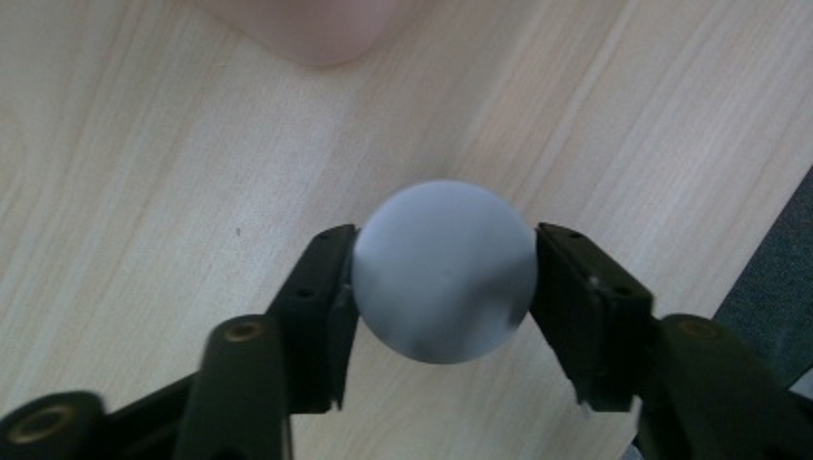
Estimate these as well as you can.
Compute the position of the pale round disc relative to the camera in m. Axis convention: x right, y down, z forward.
(0.008, 0.005, 0.086)

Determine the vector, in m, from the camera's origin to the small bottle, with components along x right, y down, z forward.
(-0.027, -0.063, 0.133)

